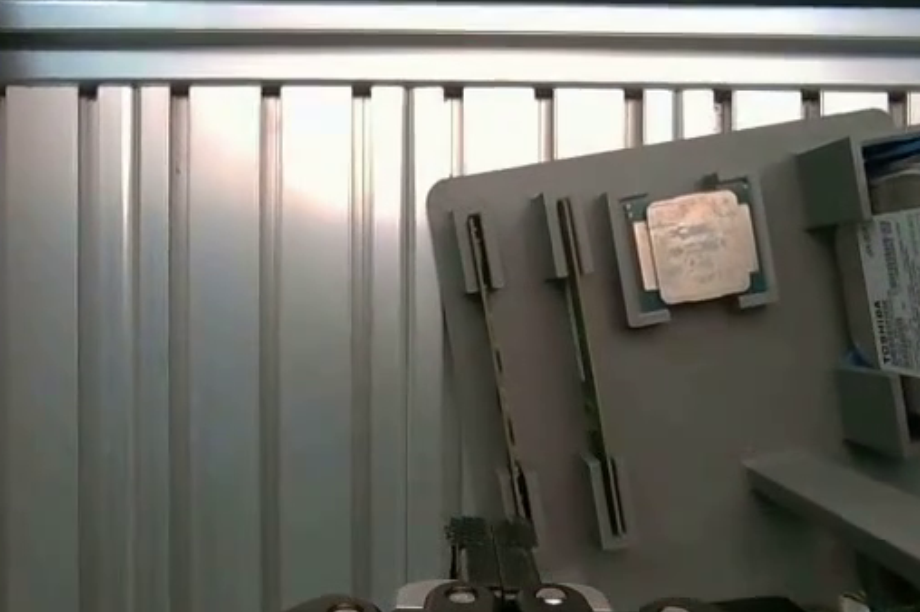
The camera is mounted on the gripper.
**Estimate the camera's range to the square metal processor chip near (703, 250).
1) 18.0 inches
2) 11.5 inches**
2)

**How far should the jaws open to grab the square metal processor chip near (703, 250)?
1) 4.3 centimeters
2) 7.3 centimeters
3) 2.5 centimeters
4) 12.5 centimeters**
1)

